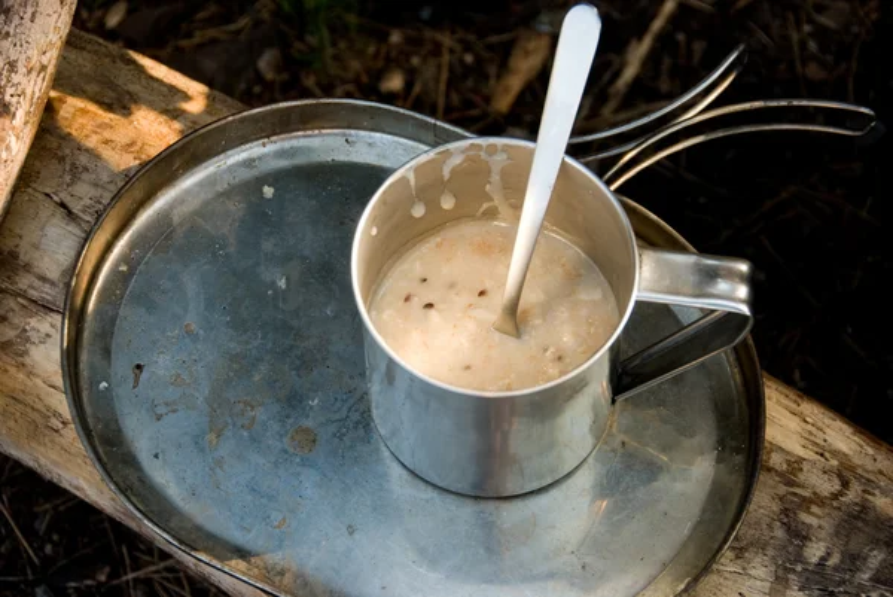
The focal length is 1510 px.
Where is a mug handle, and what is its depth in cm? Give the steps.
Position in the image: (688, 292)
Edges: (615, 401), (727, 258)
Apparent size = sqrt((727 - 615)**2 + (401 - 258)**2) = 182 px
Actual size ~ 5.3 cm
Depth = focal length * actual size / apparent size = 1510 * 5.3 / 182 = 44.0 cm
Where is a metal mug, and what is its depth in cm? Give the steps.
Position in the image: (566, 402)
Edges: (366, 375), (747, 262)
Apparent size = sqrt((747 - 366)**2 + (375 - 262)**2) = 397 px
Actual size ~ 12.4 cm
Depth = focal length * actual size / apparent size = 1510 * 12.4 / 397 = 47.2 cm
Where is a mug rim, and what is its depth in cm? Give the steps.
Position in the image: (469, 390)
Edges: (353, 238), (633, 304)
Apparent size = sqrt((633 - 353)**2 + (304 - 238)**2) = 288 px
Actual size ~ 8.2 cm
Depth = focal length * actual size / apparent size = 1510 * 8.2 / 288 = 43.0 cm
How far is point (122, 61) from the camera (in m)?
0.603
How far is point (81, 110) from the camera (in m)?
0.588
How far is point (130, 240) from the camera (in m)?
0.549
